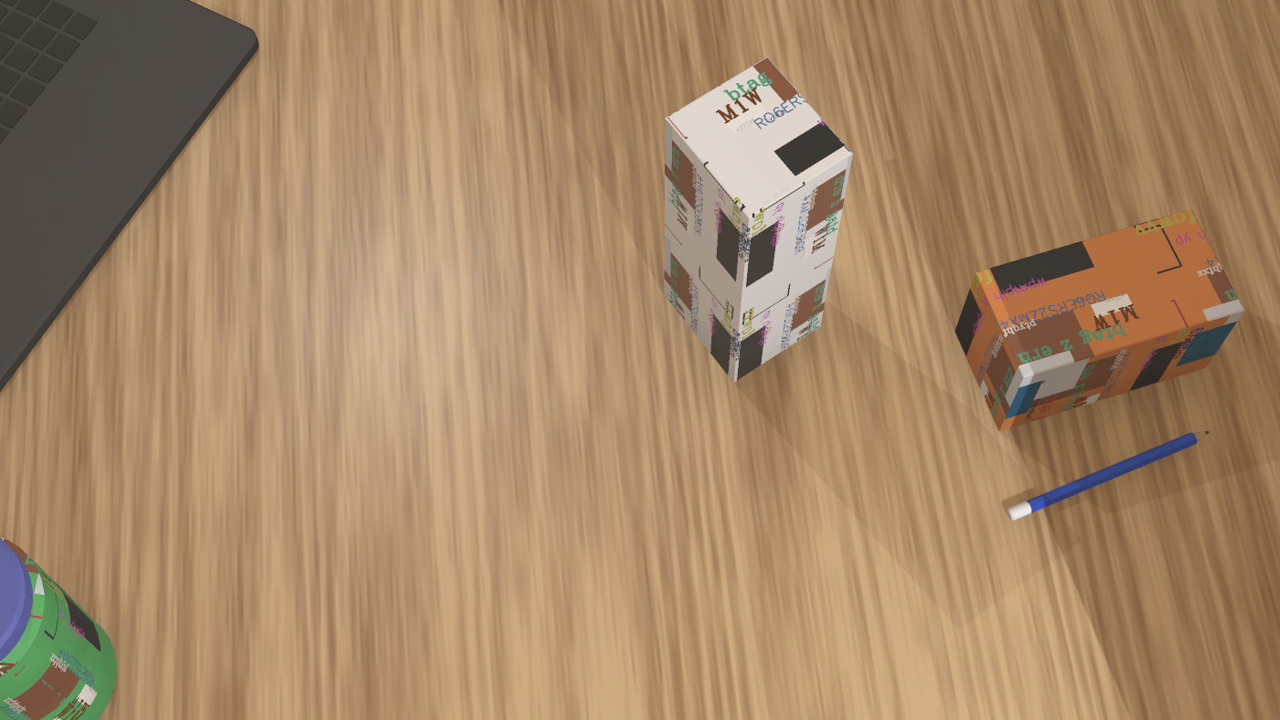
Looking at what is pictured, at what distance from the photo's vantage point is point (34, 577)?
2.780ft

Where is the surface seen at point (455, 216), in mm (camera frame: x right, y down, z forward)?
(-114, -89, 1083)

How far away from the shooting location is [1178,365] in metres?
1.014

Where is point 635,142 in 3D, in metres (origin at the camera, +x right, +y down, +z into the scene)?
(-0.003, -0.137, 1.104)

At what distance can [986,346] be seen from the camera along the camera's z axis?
0.994 meters

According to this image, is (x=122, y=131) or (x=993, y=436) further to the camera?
(x=122, y=131)

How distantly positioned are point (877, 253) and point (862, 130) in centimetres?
8.9

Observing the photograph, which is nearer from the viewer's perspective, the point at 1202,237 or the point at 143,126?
the point at 1202,237

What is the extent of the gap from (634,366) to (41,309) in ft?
1.172

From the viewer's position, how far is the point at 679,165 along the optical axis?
90.1 cm

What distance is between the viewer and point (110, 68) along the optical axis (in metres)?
1.118

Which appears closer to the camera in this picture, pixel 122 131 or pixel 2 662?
pixel 2 662

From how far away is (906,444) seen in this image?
1015 millimetres

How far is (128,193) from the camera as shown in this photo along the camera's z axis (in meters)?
1.079

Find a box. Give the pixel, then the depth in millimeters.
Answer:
(1096, 319), 962 millimeters

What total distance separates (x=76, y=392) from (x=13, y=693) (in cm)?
23.5

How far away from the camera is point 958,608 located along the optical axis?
973 millimetres

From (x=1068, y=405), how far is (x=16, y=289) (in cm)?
62.9
